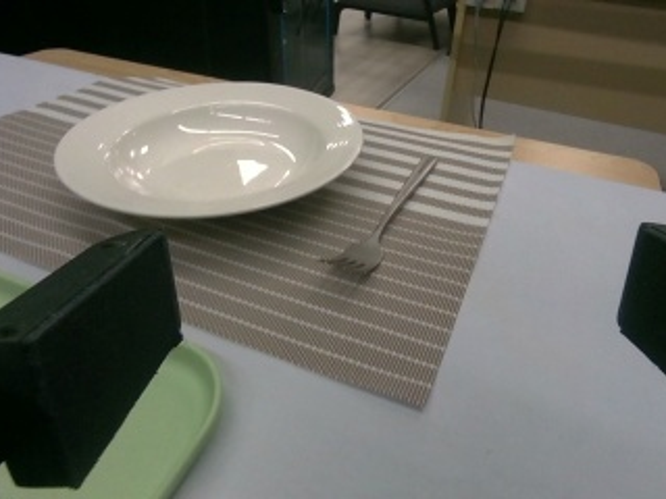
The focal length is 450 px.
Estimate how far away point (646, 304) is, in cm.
8.7
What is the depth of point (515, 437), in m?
0.194
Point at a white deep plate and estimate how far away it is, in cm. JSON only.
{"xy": [211, 150], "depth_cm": 36.7}
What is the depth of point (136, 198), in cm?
27.1
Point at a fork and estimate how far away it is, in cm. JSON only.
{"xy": [361, 256], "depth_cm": 28.1}
